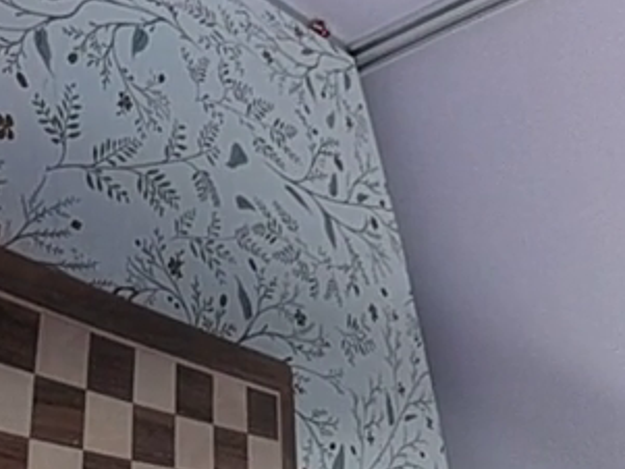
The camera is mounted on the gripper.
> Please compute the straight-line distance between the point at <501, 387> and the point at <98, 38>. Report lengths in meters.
0.534 meters
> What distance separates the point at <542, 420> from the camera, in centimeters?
69.8 centimeters
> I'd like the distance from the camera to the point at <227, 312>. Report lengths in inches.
18.5 inches
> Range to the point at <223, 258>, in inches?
19.1 inches
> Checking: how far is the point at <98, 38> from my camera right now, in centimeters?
44.1 centimeters
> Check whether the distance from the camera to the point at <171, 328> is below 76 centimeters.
Yes
